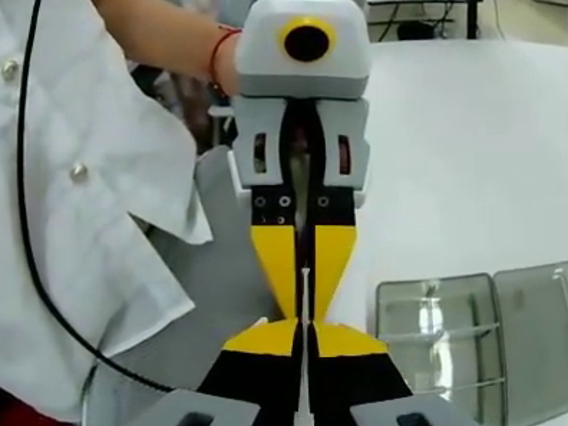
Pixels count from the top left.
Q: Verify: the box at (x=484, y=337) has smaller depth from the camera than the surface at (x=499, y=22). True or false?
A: true
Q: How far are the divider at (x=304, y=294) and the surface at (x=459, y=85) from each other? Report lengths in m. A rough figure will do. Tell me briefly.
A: It's about 0.54 meters.
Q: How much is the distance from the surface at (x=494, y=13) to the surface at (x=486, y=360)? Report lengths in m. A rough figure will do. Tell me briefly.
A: That's roughly 3.65 meters.
